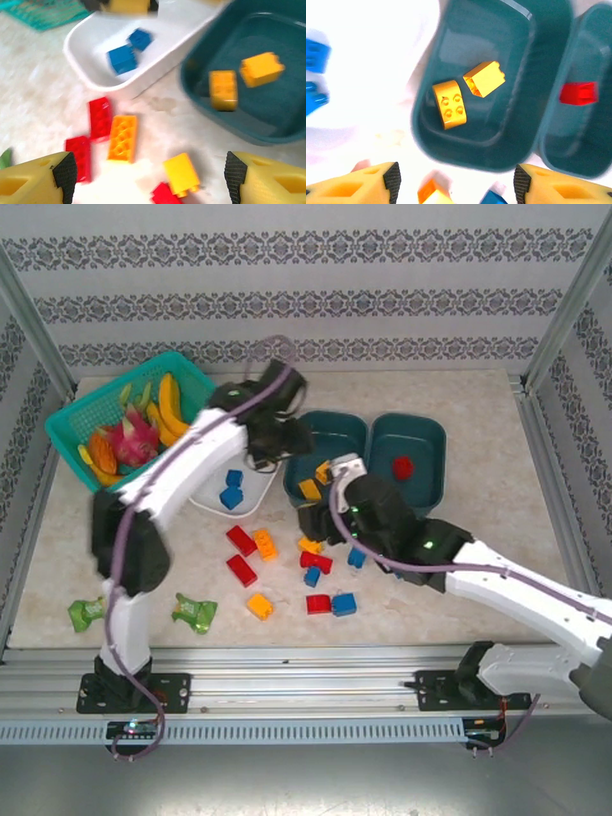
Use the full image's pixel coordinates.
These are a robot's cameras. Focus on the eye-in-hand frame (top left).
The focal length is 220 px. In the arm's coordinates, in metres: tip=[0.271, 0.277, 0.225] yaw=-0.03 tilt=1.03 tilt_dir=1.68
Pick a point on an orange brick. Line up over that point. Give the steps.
Orange brick: at (123, 137)
Spot straight below the gripper: (189, 199)
Gap right in the picture ≈ -0.084 m
Gap up in the picture ≈ 0.078 m
Picture right, in the arm's axes = (cos(yaw), sin(yaw)) = (cos(-0.03), sin(-0.03)) = (1.000, -0.030)
Picture up, in the arm's axes = (-sin(yaw), cos(yaw)) = (0.030, 1.000)
Move = gap right × picture right + gap up × picture up = -0.084 × (1.000, -0.030) + 0.078 × (0.030, 1.000) = (-0.082, 0.081) m
Goal = tip + move = (0.271, 0.277) + (-0.082, 0.081) = (0.189, 0.358) m
Distance to move = √((-0.082)² + 0.081²) = 0.115 m
Lined up to begin with (within 0.02 m)? 0.115 ≥ 0.02, so no
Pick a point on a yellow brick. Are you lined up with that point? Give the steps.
Yellow brick: at (180, 172)
Spot straight below the gripper: (189, 199)
Gap right in the picture ≈ -0.006 m
Gap up in the picture ≈ 0.026 m
Picture right, in the arm's axes = (cos(yaw), sin(yaw)) = (cos(-0.03), sin(-0.03)) = (1.000, -0.030)
Picture up, in the arm's axes = (-sin(yaw), cos(yaw)) = (0.030, 1.000)
Move = gap right × picture right + gap up × picture up = -0.006 × (1.000, -0.030) + 0.026 × (0.030, 1.000) = (-0.005, 0.026) m
Goal = tip + move = (0.271, 0.277) + (-0.005, 0.026) = (0.266, 0.303) m
Distance to move = √((-0.005)² + 0.026²) = 0.026 m
Lined up (within 0.02 m)? 0.026 ≥ 0.02, so no
